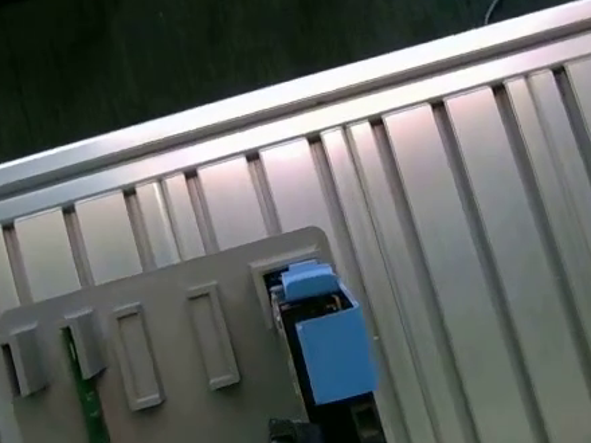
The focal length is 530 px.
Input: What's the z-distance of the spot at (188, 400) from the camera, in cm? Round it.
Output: About 31 cm from the camera.
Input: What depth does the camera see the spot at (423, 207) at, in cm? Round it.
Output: The depth is 33 cm.
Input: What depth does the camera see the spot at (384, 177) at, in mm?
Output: Maybe 330 mm.
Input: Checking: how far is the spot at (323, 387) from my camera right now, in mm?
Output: Somewhere near 164 mm.
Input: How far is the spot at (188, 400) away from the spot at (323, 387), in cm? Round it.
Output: I'd say 17 cm.
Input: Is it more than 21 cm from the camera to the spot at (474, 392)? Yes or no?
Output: yes
